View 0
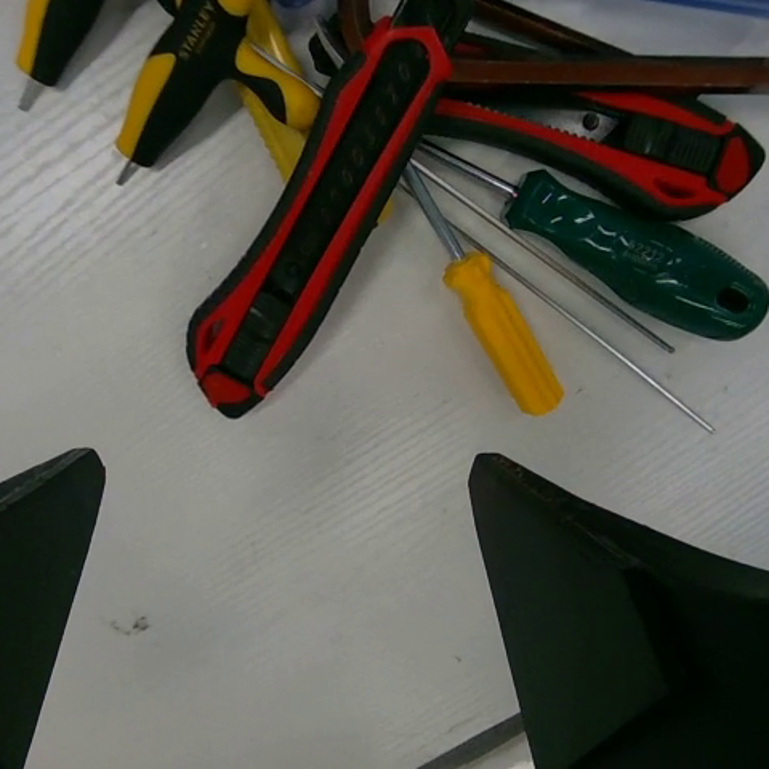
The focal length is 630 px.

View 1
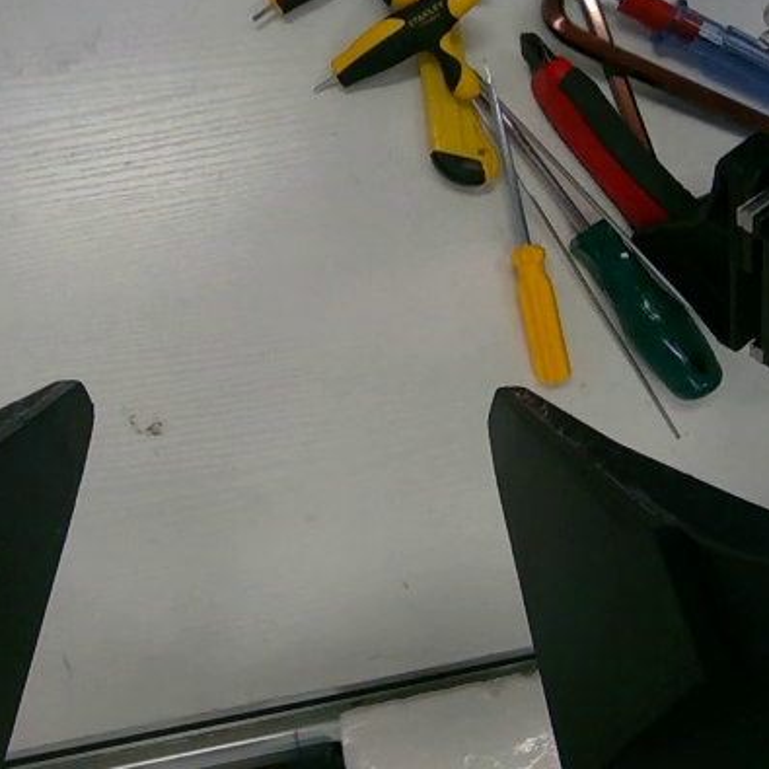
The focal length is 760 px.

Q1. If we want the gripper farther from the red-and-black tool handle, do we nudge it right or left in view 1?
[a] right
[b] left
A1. [b] left

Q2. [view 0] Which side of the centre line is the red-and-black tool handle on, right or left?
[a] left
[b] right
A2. [a] left

